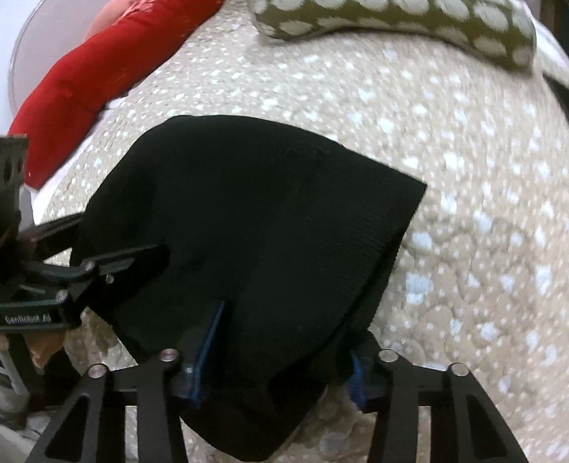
Relative to the camera, the surface at <470, 290> sits at a depth of 10.9 centimetres.
The surface at <249, 79> lies at roughly 25.7 centimetres from the camera.
Of the two, the surface at <119, 147> and the surface at <408, 107>, the farther is the surface at <119, 147>.
As the crow flies, the surface at <92, 63> to the surface at <144, 158> is 41.0 centimetres.
Going straight from the surface at <268, 241> to the surface at <119, 147> covers 30.5 centimetres.
